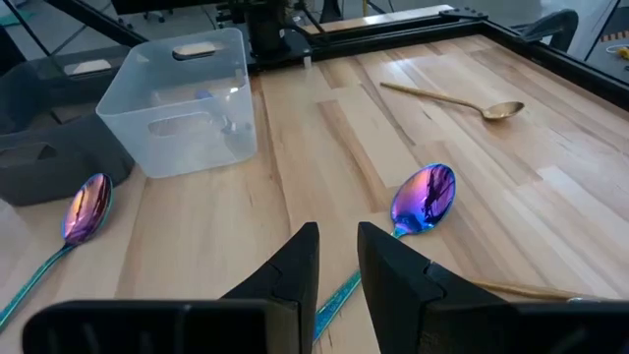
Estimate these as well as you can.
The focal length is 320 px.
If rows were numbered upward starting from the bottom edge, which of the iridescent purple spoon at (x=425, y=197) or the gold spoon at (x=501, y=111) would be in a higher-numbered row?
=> the gold spoon
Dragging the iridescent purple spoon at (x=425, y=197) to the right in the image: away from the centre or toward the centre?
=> away from the centre
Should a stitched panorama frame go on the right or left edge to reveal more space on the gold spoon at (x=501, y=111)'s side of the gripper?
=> right
